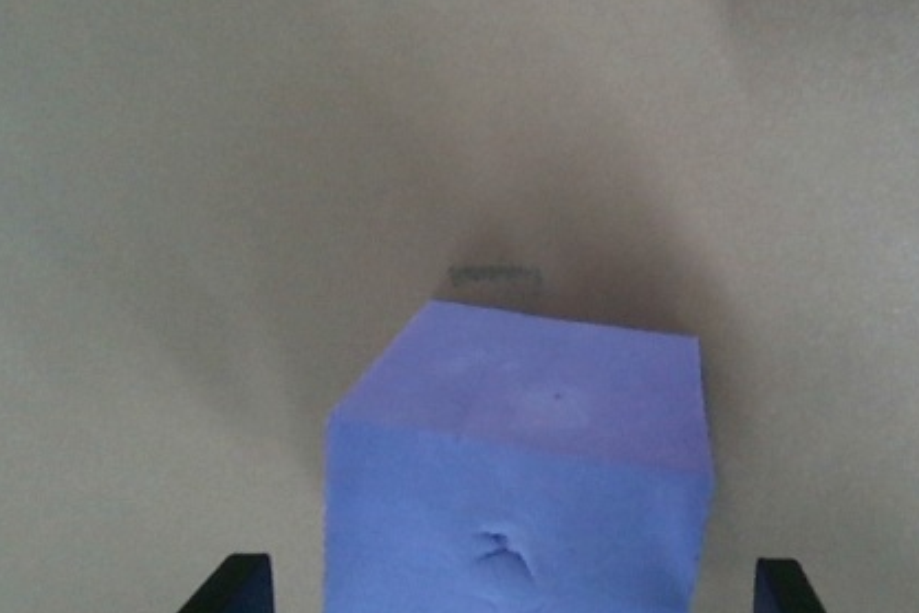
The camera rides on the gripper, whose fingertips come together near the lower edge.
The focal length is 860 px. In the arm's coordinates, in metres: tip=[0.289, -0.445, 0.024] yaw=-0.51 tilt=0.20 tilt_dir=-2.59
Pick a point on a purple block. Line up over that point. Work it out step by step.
Purple block: at (519, 481)
Where the gripper would land: (513, 610)
Error right in the image ≈ 0.007 m
Error up in the image ≈ 0.043 m
Image right, in the arm's axes = (cos(yaw), sin(yaw)) = (cos(-0.51), sin(-0.51)) = (0.873, -0.488)
Image up, in the arm's axes = (-sin(yaw), cos(yaw)) = (0.488, 0.873)
Move = error right × image right + error up × image up = 0.007 × (0.873, -0.488) + 0.043 × (0.488, 0.873) = (0.027, 0.034) m
Goal = tip + move = (0.289, -0.445) + (0.027, 0.034) = (0.316, -0.411) m
Distance to move = √(0.027² + 0.034²) = 0.043 m
Lined up before moving (within 0.02 m)? 0.043 ≥ 0.02, so no
